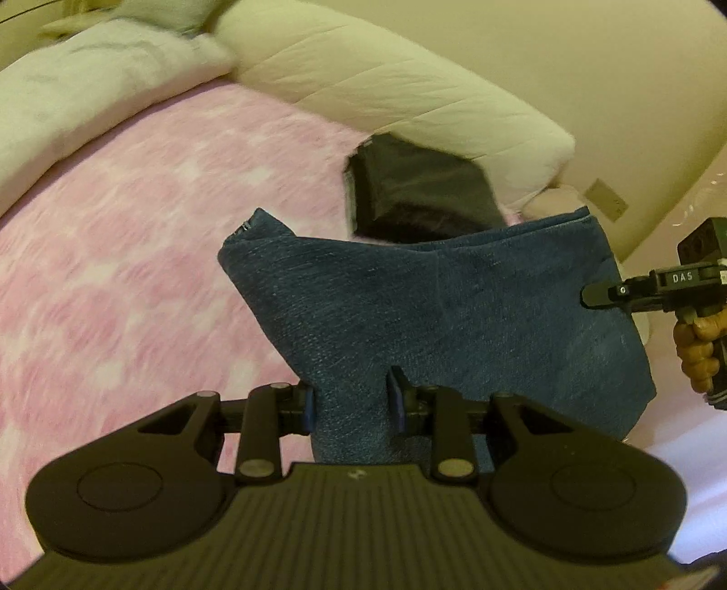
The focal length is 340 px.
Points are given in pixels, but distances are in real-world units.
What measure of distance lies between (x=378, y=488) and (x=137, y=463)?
1.91 inches

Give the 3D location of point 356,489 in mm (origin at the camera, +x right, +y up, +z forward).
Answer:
(-2, -34, 54)

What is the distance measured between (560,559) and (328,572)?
37 millimetres

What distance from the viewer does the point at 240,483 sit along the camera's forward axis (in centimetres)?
5.5

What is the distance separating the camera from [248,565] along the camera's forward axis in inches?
1.50

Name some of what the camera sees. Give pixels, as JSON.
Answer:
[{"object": "denim", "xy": [453, 317]}]

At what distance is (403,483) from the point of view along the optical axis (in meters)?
0.057

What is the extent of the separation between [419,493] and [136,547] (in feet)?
0.169

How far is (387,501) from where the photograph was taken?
0.167 ft

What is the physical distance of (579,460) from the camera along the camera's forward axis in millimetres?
54

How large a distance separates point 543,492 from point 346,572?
0.119 feet

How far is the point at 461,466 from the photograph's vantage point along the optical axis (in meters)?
0.061

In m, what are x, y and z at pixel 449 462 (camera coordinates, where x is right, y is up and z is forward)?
(0.017, -0.033, 0.063)

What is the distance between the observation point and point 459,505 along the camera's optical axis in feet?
0.159

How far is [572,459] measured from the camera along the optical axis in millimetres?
54
